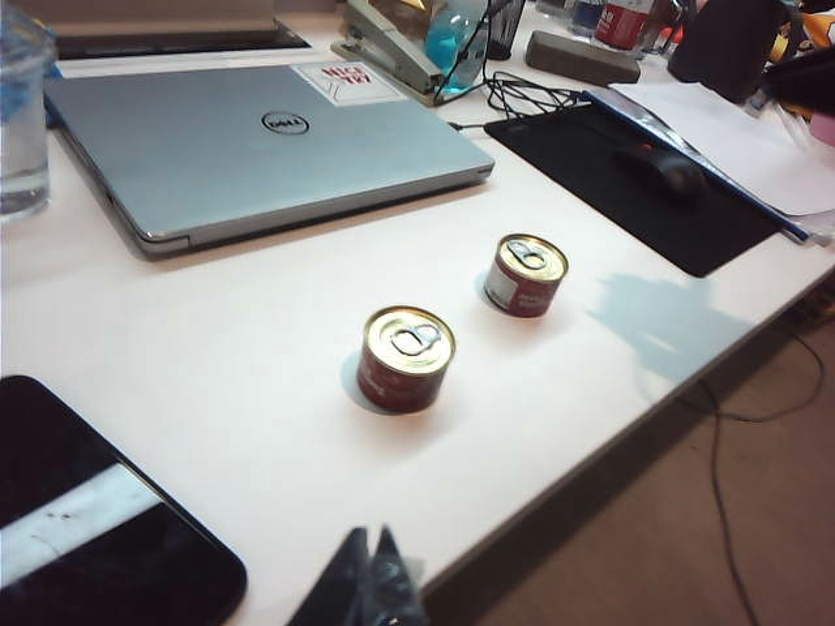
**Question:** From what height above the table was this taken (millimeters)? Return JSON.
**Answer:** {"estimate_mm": 276}

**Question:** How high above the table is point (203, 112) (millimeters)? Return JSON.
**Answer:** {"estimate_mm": 21}

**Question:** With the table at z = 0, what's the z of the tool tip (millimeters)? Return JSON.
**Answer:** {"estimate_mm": 184}

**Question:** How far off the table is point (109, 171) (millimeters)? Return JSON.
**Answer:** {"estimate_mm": 22}

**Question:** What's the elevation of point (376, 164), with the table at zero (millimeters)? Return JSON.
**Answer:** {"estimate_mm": 22}

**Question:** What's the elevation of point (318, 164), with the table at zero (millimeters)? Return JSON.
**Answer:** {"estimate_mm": 22}

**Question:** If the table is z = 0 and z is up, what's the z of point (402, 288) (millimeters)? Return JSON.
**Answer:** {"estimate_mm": 0}

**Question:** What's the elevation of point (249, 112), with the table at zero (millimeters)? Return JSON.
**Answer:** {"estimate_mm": 21}

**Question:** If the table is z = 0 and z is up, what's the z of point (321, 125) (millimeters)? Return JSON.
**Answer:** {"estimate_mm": 22}

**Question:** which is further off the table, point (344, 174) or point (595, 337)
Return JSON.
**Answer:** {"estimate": "point (344, 174)"}

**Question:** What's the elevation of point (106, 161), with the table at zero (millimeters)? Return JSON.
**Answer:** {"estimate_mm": 21}

